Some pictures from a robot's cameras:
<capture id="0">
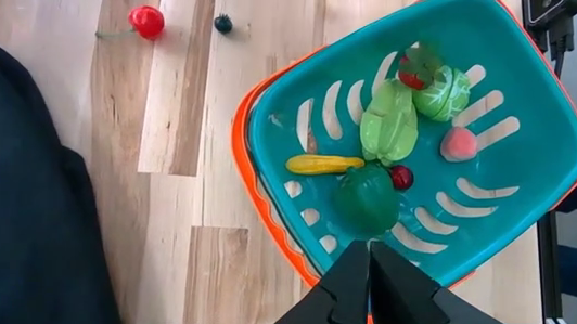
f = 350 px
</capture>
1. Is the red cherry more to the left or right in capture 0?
Right
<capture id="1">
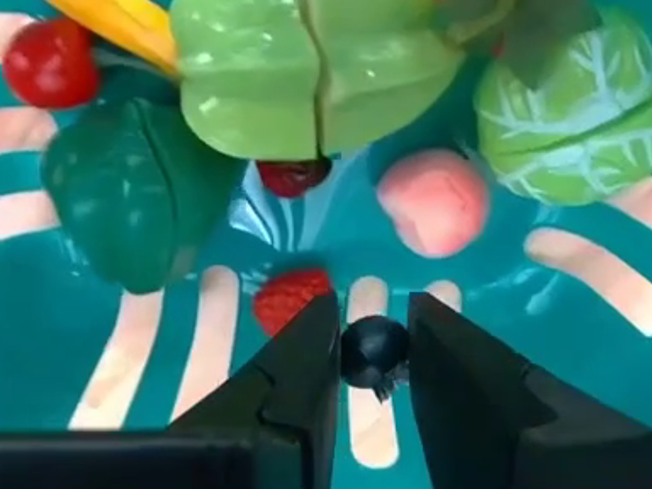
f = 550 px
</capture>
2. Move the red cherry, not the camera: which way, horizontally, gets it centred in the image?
Right
